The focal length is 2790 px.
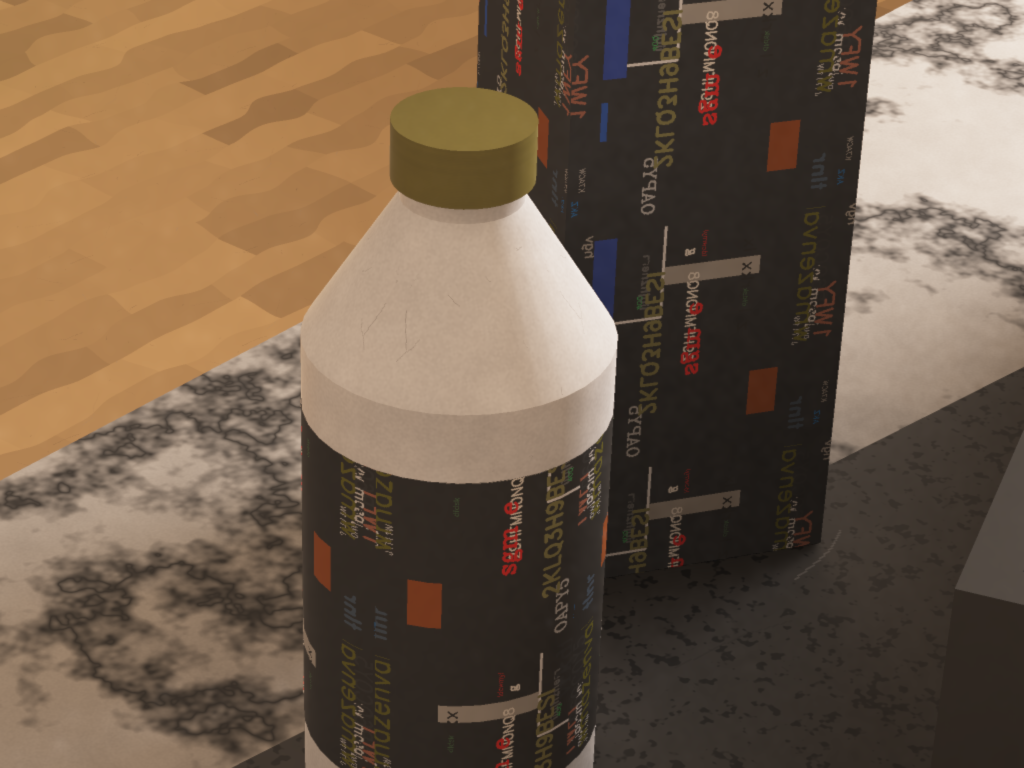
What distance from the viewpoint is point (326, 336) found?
1.888 ft

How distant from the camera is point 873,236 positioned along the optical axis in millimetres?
879

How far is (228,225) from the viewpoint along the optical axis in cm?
258.3

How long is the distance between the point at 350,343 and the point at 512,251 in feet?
0.125

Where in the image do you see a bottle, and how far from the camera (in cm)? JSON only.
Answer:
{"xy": [455, 464], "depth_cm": 56.7}

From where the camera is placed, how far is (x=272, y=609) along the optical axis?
2.286 feet

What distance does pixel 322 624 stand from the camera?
606 mm

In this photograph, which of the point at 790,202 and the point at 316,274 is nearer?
the point at 790,202

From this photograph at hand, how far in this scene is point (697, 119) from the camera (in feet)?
2.135

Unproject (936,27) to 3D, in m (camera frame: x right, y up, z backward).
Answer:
(0.156, 0.131, -1.022)

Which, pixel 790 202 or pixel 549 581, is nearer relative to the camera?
pixel 549 581

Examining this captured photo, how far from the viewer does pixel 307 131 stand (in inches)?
108.61

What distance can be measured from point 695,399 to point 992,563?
188 mm

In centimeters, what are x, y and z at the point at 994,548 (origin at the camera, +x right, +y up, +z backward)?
(8.9, -3.0, -51.5)

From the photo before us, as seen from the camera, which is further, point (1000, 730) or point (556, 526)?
point (556, 526)

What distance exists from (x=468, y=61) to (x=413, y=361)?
237.5 cm

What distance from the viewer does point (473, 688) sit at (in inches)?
23.47

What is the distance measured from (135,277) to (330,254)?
0.179 m
